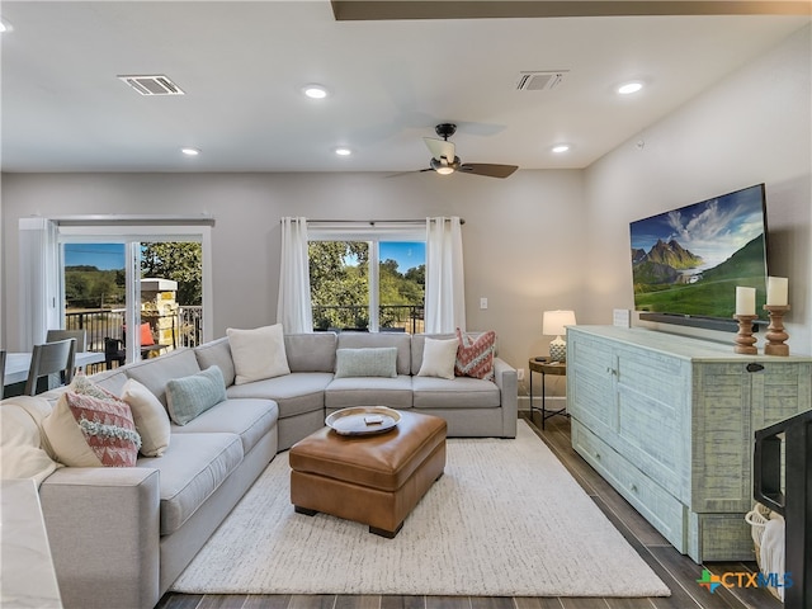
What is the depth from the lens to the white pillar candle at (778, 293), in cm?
191.5
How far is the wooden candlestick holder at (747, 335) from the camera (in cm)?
202.1
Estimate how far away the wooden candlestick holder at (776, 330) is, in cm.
195.0
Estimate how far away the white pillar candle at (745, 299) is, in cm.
202.1
